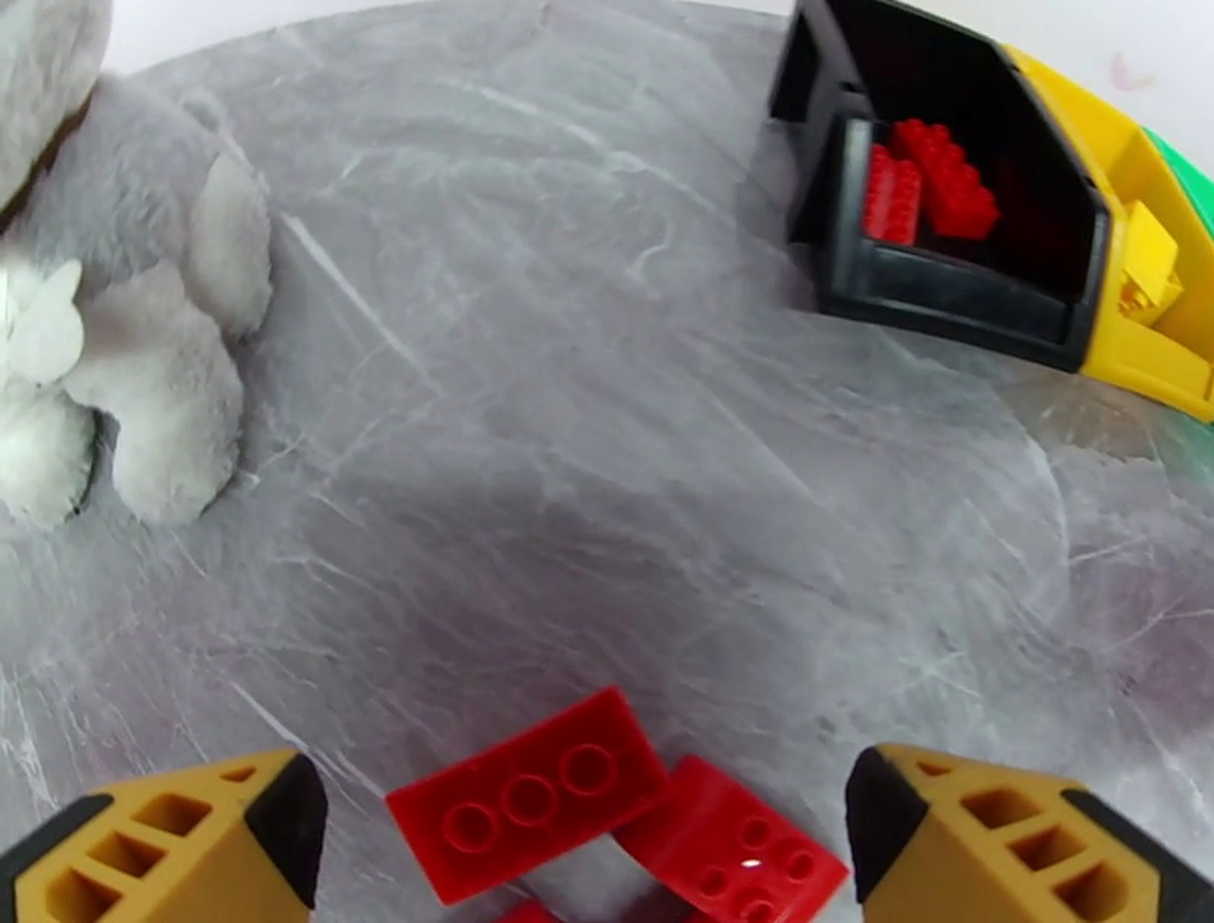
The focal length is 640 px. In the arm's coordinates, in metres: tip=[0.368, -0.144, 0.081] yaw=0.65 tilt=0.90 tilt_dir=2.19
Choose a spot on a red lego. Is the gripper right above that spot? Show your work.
Red lego: pixel (575, 776)
Spot straight below the gripper: (590, 774)
Gap right in the image ≈ -0.004 m
Gap up in the image ≈ 0.000 m
Image right, in the arm's axes = (cos(yaw), sin(yaw)) = (cos(0.65), sin(0.65)) = (0.796, 0.605)
Image up, in the arm's axes = (-sin(yaw), cos(yaw)) = (-0.605, 0.796)
Move = gap right × image right + gap up × image up = -0.004 × (0.796, 0.605) + 0.000 × (-0.605, 0.796) = (-0.003, -0.002) m
Target = tip + move = (0.368, -0.144) + (-0.003, -0.002) = (0.365, -0.146) m
Length of the move = √((-0.003)² + (-0.002)²) = 0.004 m
Lined up (within 0.02 m)? 0.004 < 0.02, so yes
